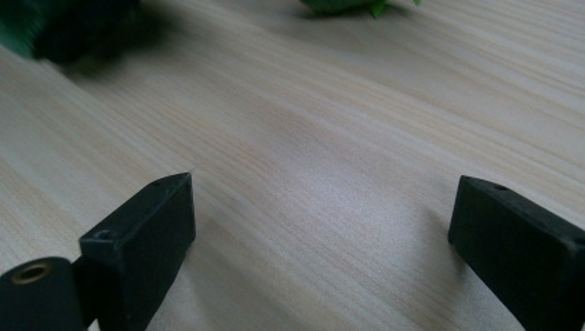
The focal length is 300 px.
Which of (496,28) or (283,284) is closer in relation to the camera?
(283,284)

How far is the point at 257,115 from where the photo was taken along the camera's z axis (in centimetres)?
12.6

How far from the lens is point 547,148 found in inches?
4.62

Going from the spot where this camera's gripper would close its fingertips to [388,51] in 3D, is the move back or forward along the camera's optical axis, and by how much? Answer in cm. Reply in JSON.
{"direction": "forward", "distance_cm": 3.1}

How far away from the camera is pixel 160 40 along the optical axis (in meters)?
0.147

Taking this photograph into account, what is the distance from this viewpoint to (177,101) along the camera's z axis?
129mm

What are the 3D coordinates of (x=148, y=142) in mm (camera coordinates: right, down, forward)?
(-57, -9, 119)

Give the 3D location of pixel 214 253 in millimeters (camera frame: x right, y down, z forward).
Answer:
(-26, 29, 99)

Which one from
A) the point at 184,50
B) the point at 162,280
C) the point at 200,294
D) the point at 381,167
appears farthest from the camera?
the point at 184,50

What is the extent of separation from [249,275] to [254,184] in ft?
0.105

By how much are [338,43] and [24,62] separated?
150 mm

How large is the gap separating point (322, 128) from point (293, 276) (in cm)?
5.8

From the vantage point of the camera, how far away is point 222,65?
0.457 ft

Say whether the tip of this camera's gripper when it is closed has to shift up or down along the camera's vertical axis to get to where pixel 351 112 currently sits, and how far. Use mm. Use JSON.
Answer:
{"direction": "up", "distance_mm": 29}

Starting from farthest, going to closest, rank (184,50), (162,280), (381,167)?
(184,50)
(381,167)
(162,280)

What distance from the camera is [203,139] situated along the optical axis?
0.394ft

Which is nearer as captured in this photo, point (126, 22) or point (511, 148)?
point (511, 148)

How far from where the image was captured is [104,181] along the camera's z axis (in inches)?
4.39

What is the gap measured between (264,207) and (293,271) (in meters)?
0.024

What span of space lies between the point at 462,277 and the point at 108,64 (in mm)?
170

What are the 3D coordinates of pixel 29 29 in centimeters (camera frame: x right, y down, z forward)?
(-10.1, -5.2, 11.5)

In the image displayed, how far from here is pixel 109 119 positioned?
0.125 metres

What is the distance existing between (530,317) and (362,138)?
0.246 ft

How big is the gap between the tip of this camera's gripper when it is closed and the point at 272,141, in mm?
24

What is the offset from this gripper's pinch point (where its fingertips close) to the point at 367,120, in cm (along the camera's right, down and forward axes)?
(2.2, -2.5, 1.2)

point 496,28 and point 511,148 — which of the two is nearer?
point 511,148

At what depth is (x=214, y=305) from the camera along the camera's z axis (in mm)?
92
